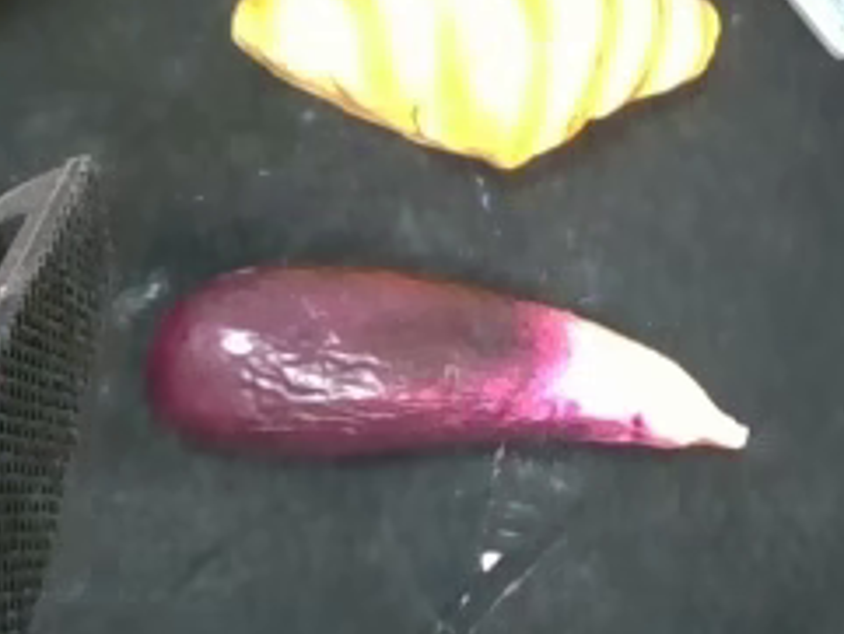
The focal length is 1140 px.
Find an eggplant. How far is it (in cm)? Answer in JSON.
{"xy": [320, 362], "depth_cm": 25.7}
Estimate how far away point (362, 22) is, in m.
0.301
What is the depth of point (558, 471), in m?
0.313
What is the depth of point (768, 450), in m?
0.345
